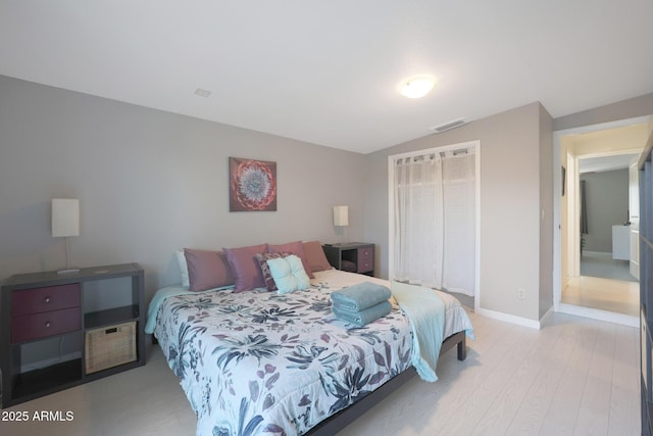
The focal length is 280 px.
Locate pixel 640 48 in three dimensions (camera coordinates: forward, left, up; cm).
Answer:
(219, -246, 133)

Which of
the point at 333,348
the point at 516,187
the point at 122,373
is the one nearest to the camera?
the point at 333,348

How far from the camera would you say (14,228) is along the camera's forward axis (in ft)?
6.93

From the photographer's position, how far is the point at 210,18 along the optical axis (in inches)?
65.3

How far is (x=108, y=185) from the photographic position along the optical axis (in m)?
2.48

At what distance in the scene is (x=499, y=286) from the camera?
11.0ft

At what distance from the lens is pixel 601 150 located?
442cm

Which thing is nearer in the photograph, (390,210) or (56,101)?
(56,101)

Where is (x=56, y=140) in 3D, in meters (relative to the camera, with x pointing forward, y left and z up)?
(2.27, 2.20, 0.63)

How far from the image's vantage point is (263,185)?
3.47m

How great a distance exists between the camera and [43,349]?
7.25 feet

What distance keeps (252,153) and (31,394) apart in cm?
272

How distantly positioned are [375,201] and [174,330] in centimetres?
353

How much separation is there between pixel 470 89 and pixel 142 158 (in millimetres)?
3229

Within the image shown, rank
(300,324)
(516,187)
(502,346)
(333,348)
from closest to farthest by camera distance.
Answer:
(333,348) → (300,324) → (502,346) → (516,187)

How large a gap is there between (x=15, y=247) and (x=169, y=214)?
1.07 meters

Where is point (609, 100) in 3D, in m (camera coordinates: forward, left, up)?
(3.10, -3.15, 1.31)

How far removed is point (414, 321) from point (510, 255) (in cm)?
208

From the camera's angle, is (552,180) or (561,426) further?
(552,180)

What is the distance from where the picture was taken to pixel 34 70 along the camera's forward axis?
2039 mm

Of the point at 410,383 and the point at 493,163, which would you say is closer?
the point at 410,383

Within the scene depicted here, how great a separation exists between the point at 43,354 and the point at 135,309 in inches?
27.6

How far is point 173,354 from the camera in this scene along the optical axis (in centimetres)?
195
